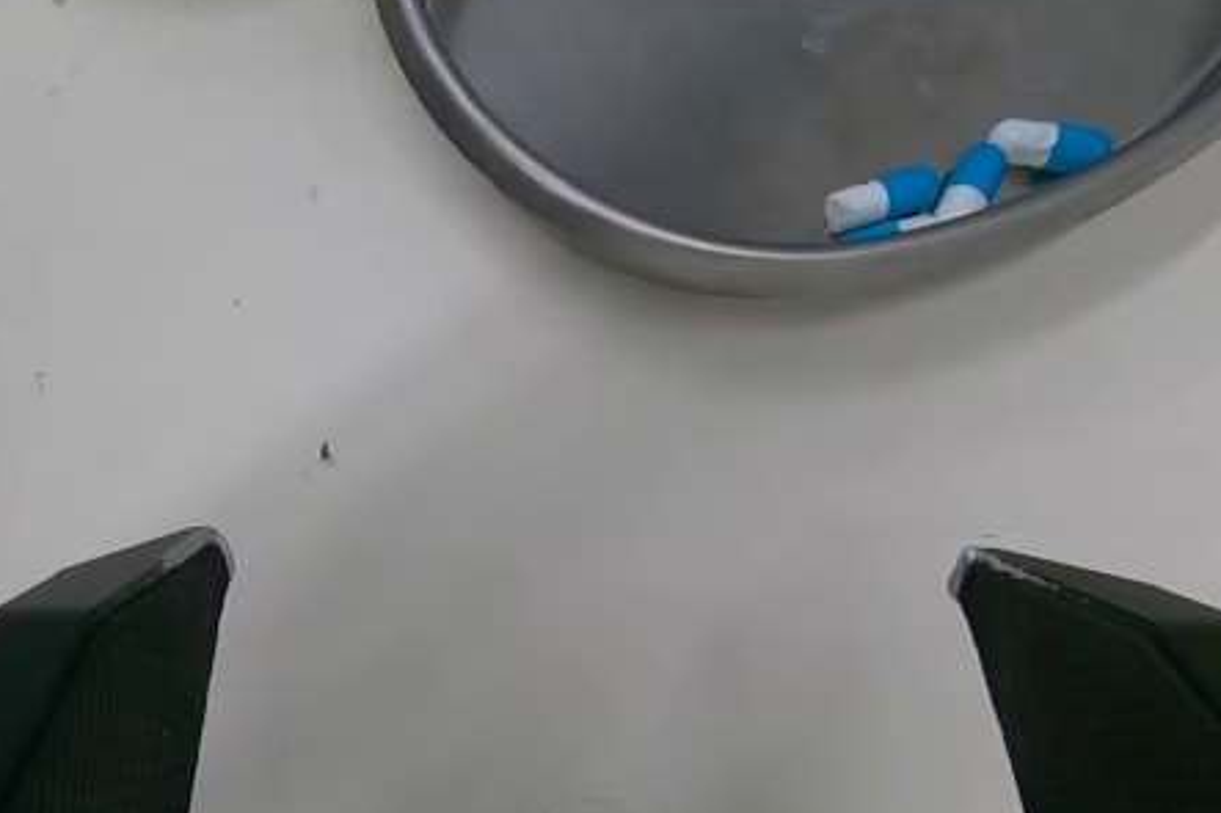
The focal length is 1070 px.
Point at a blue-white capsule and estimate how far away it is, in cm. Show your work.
Location: (905, 191)
Opposite edges: (825, 213), (937, 184)
Apparent span = sqrt((937 - 825)^2 + (213 - 184)^2) = 116 px
Physical span: about 1.9 cm
Depth = focal length * physical span / apparent span = 1070 * 1.9 / 116 = 17.5 cm
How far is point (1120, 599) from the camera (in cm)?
7.9
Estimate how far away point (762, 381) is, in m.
0.173
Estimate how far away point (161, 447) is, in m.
0.170
